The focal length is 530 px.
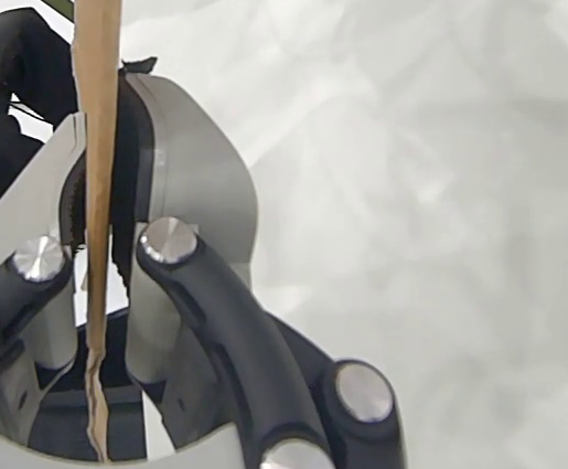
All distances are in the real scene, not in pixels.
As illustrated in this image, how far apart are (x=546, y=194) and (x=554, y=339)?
0.051 meters

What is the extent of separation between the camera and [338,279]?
10.51 inches

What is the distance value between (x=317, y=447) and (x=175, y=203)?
4.5 cm

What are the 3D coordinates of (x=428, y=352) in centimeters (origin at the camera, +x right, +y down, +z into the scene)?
(5.1, 4.4, 23.8)

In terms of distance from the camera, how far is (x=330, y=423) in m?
0.078

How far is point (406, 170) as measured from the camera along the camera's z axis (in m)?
0.261

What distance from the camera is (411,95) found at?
0.269 m

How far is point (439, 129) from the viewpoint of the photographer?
0.258 metres

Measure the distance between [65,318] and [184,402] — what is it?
0.076 ft

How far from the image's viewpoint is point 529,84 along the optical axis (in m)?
0.240

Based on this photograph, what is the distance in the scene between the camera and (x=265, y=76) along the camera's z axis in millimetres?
329

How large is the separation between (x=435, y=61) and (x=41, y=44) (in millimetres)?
867

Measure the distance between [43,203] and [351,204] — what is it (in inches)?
7.69

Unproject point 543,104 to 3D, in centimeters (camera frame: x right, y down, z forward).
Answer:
(10.0, -5.1, 23.6)

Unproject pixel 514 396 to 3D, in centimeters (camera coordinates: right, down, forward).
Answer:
(7.4, 5.4, 21.9)

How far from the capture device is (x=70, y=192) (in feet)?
0.311

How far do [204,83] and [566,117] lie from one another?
0.215m

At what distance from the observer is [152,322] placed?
0.089 m
